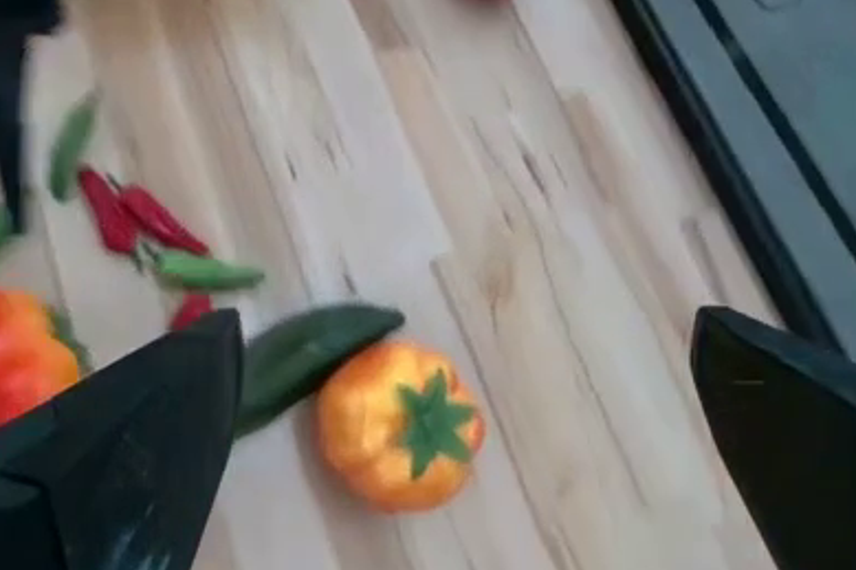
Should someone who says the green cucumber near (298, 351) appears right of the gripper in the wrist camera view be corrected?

yes

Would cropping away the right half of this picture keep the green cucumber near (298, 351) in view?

yes

